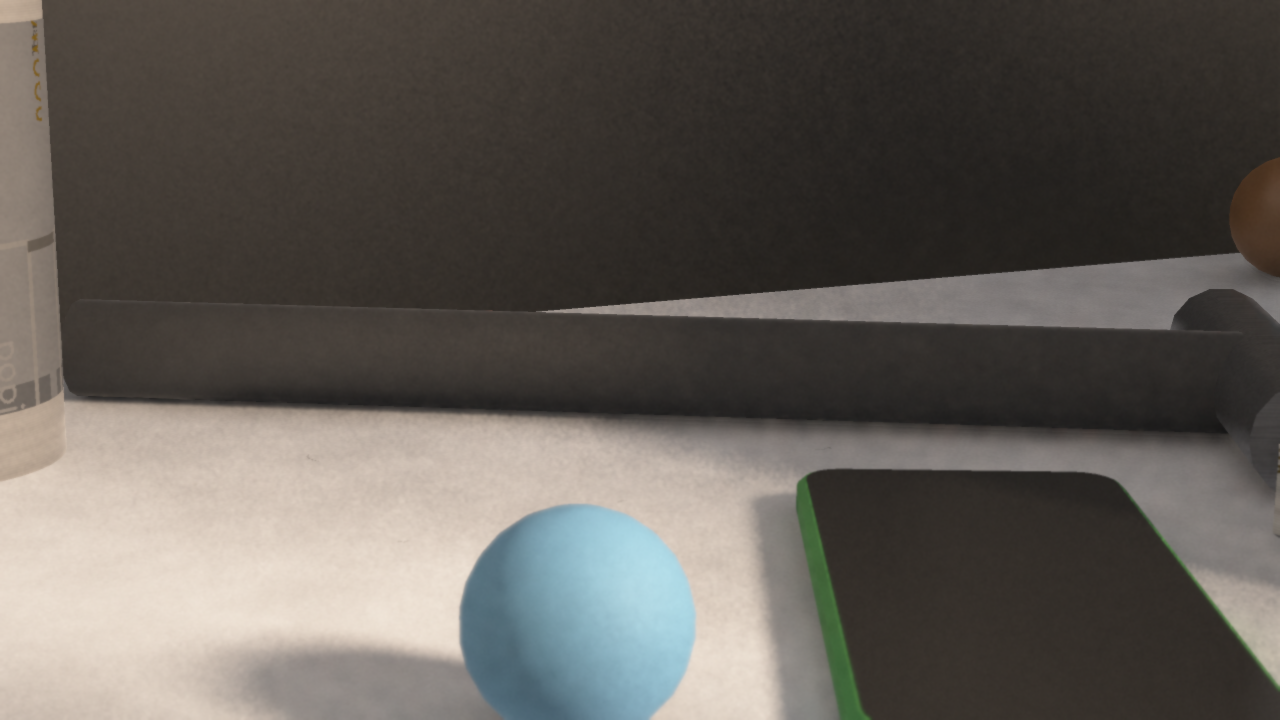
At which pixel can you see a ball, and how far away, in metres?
(577, 618), 0.291 metres

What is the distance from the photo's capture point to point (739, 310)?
2.104 ft

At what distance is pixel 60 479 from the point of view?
0.45 meters

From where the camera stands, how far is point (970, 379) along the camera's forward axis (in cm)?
48.6

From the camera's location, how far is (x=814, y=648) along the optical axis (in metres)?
0.35

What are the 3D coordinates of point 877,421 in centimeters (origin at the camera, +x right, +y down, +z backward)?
(5.9, 1.5, -49.9)

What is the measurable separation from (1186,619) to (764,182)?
45.2 cm

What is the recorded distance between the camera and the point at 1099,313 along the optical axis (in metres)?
0.64

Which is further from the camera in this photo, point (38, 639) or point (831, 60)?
point (831, 60)

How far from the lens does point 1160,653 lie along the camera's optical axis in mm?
327

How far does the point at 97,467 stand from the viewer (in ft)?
1.50

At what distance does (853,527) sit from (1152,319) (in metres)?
0.27

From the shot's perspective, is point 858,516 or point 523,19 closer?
point 858,516

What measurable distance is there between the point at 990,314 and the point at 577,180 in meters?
0.18

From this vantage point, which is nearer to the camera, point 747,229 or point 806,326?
point 806,326

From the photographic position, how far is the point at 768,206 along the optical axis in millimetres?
780

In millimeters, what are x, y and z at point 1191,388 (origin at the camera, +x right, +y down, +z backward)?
(132, 7, -481)

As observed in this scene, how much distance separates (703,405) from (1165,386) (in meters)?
0.11
